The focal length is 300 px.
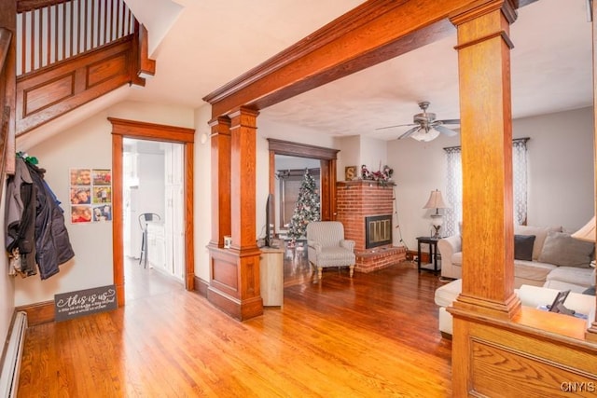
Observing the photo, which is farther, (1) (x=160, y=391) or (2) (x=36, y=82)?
(2) (x=36, y=82)

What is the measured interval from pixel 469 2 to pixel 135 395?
10.1 feet

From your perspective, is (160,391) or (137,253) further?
(137,253)

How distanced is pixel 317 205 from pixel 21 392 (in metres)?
6.08

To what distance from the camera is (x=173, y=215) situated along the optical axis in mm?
4734

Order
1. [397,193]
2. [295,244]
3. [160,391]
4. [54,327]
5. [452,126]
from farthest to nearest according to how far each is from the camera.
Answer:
[295,244]
[397,193]
[452,126]
[54,327]
[160,391]

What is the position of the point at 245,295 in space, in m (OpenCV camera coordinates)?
(-0.58, 1.05, 3.29)

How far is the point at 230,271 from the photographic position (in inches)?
136

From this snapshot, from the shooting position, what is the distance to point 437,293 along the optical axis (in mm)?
2873

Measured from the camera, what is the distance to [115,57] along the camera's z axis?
9.52 feet

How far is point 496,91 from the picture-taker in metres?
1.49

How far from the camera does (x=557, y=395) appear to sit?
1.33m

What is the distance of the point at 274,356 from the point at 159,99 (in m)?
3.24

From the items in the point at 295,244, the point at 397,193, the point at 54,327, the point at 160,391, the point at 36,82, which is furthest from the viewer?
the point at 295,244

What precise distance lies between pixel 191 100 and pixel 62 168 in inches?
64.0

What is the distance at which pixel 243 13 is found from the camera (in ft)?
6.66

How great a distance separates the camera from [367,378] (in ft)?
7.16

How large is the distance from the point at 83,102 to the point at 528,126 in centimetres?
591

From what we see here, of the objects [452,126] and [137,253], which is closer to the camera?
[452,126]

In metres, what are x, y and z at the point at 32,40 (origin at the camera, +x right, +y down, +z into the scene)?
(-2.10, -1.25, 2.38)

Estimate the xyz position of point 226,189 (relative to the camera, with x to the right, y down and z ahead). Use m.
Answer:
(-0.90, -0.12, 3.76)

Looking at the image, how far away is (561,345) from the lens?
1.32 meters

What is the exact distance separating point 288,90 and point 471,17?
1.58 m
